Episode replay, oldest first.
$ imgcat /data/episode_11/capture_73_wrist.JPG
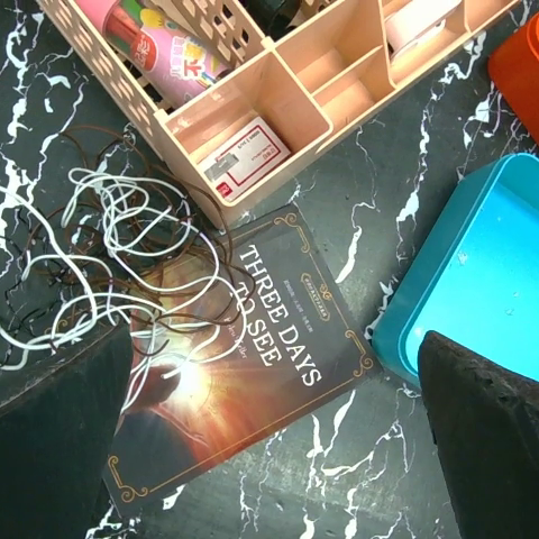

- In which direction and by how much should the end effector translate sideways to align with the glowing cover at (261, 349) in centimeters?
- left 1.1 centimetres
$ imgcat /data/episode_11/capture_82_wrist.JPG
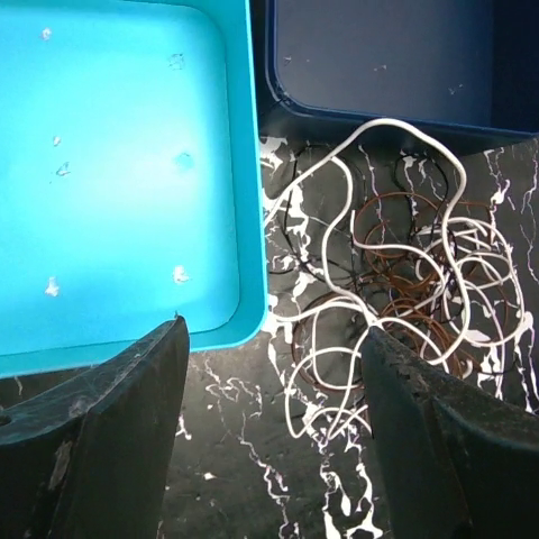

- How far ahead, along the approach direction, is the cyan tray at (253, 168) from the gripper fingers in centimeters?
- 10.7 centimetres
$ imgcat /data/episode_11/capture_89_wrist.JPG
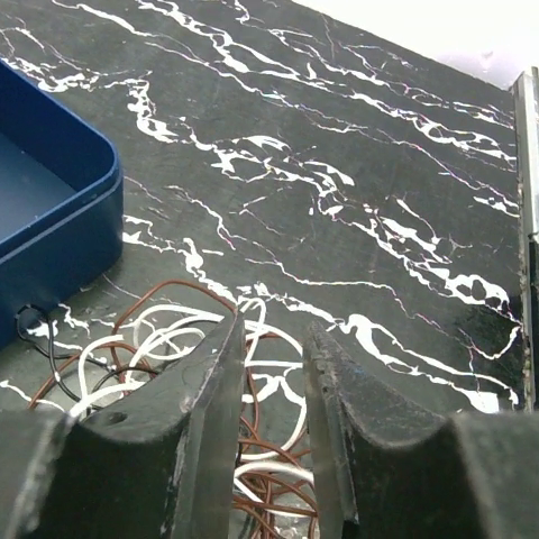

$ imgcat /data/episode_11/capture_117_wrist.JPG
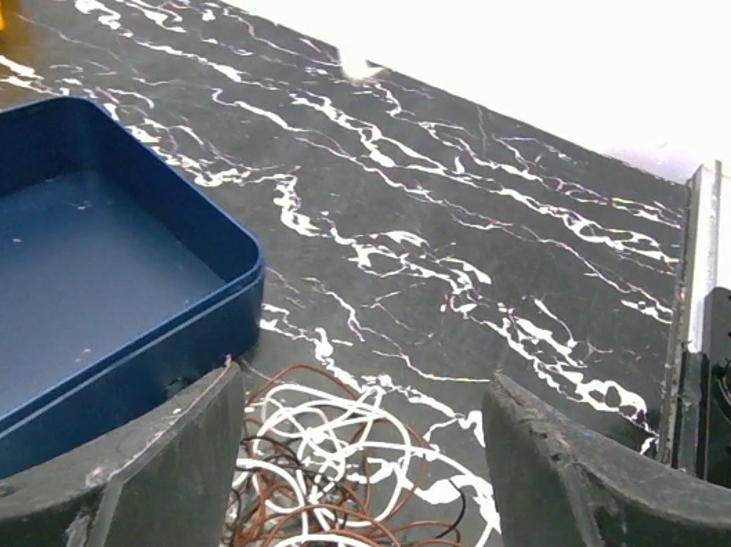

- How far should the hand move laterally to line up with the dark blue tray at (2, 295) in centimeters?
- left 19.7 centimetres
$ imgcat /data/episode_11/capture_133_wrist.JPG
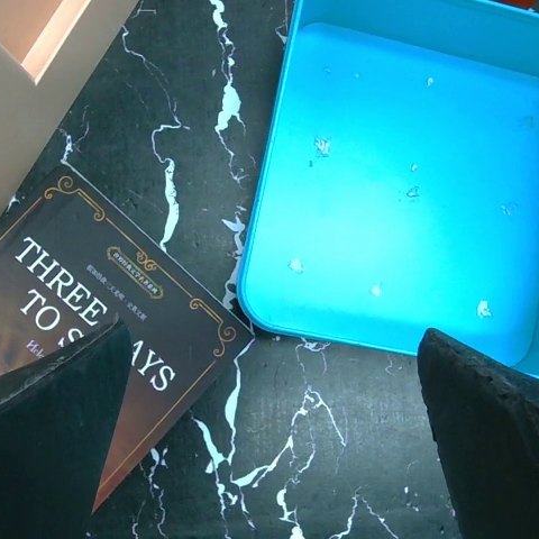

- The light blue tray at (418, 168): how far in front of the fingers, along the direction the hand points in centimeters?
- 15.3 centimetres
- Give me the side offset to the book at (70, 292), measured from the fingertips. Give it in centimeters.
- left 11.1 centimetres
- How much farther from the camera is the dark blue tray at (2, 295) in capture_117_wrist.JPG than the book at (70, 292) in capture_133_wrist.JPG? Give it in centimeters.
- 6.0 centimetres
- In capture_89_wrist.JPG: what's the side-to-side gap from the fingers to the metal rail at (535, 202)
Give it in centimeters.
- right 20.2 centimetres
